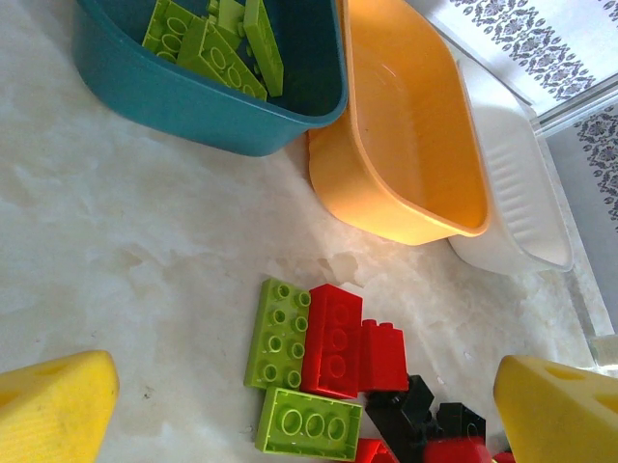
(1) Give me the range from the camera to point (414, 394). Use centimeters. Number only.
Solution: 24.3
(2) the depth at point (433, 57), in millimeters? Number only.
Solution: 401
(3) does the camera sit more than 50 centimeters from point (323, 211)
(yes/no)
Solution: No
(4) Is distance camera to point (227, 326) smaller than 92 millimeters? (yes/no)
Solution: No
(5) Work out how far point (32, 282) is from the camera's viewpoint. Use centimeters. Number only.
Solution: 16.7
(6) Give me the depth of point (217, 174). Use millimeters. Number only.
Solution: 248
